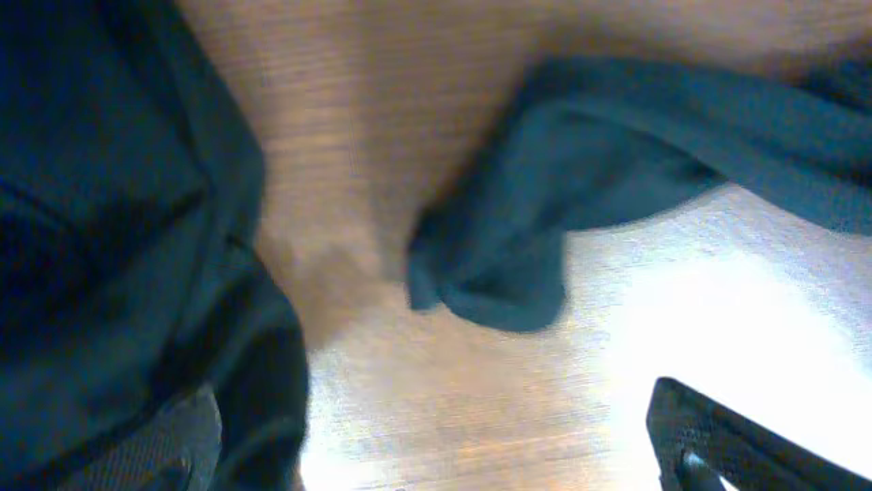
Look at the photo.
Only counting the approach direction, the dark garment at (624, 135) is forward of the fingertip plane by 108 millimetres.
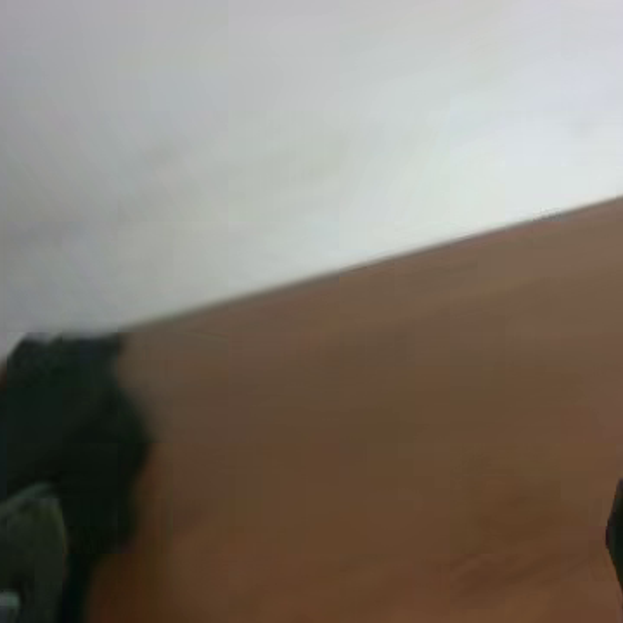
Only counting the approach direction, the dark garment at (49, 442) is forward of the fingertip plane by 236 millimetres.
